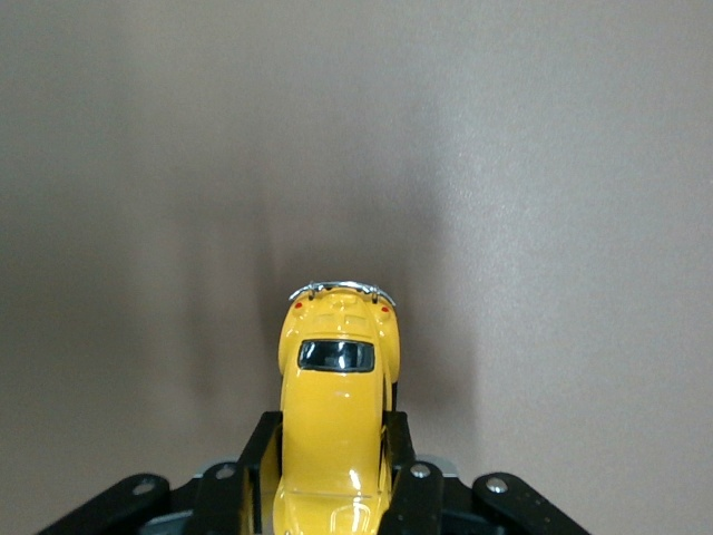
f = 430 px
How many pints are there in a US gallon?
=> 8 pints
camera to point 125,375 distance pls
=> approx. 19 cm
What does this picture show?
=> A yellow toy car is held between the black jaws of a gripper above a plain greyish surface.
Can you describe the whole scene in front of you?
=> Your black gripper jaws, fitted with visible screws, are at the bottom of the view with a glossy yellow toy car between them. Behind it is a plain greyish surface with soft shadows and a lighter sheen on the right. Nothing else is resting on the surface in view.
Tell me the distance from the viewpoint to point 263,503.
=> approx. 13 cm
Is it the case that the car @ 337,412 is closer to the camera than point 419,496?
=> nope
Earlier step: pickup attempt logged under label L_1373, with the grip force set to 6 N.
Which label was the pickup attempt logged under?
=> L_1373
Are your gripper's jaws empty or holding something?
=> They are holding something.
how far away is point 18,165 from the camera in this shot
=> approx. 18 cm
